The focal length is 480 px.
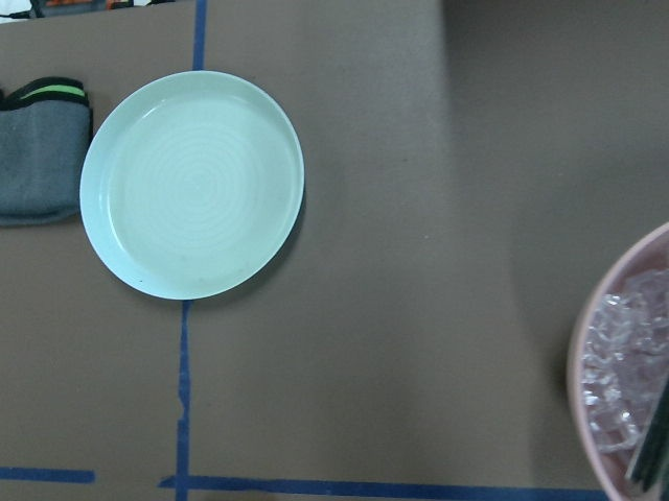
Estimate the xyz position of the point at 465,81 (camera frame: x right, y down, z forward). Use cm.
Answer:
(9.2, -11.9, 34.3)

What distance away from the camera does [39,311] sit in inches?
14.30

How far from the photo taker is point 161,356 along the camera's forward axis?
1.138 ft

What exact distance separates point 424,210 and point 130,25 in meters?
0.276

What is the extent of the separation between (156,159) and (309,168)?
11.8cm

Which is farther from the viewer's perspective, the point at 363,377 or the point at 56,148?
the point at 56,148

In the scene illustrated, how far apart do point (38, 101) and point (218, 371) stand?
25.4 cm

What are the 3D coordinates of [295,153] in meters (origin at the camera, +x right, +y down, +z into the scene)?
(-0.029, -0.069, 0.350)

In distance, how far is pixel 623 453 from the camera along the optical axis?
0.293 meters

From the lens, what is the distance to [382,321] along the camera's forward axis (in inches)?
12.99

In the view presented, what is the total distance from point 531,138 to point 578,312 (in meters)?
0.121

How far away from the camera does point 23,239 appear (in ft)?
1.225

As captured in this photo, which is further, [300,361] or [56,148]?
[56,148]

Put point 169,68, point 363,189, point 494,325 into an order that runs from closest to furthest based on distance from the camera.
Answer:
point 494,325 → point 363,189 → point 169,68

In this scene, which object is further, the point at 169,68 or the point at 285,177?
the point at 169,68

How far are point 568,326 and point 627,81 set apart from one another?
0.172 m

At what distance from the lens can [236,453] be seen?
331 millimetres

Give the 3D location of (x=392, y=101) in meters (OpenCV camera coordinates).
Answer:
(0.041, -0.106, 0.348)

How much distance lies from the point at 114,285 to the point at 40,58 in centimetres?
20.0

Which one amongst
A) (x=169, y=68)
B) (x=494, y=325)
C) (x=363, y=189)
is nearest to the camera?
(x=494, y=325)

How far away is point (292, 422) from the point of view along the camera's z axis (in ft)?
1.080

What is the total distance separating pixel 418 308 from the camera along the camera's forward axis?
0.328m

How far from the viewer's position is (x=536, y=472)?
1.002ft
